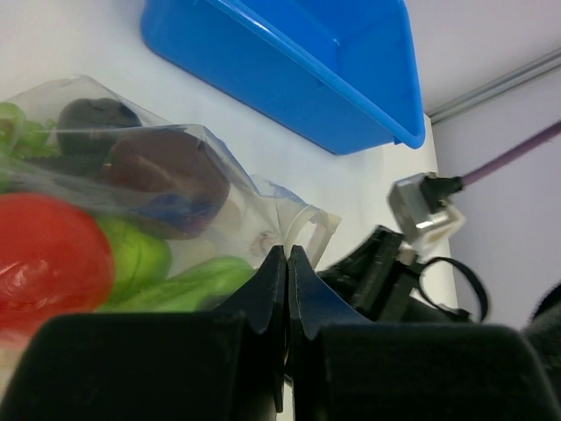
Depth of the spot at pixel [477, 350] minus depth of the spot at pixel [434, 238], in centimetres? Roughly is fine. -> -19 centimeters.
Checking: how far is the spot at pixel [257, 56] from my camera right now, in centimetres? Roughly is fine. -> 34 centimeters.
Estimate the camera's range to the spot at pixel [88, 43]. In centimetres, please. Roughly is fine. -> 32 centimeters.
